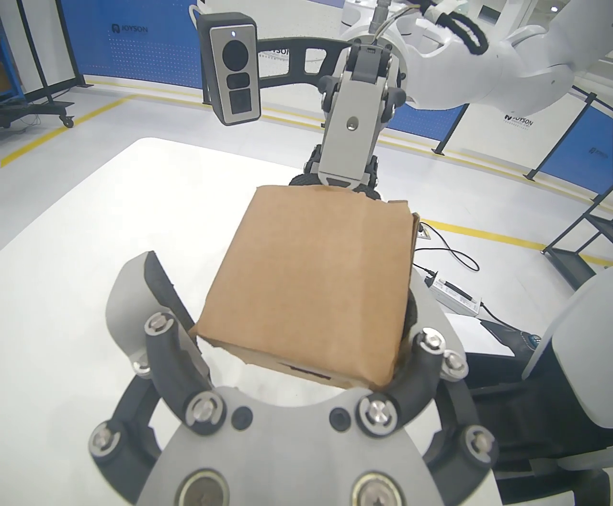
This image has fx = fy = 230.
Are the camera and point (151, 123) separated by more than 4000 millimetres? No.
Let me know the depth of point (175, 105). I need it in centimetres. Around 244.4 centimetres.
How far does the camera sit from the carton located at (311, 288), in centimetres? Around 8.8 centimetres.
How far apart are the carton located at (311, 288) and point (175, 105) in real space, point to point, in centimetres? Around 317.8 centimetres.
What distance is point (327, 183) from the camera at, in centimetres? Around 11.8 centimetres.
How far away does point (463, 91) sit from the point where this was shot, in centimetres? Around 23.1 centimetres.
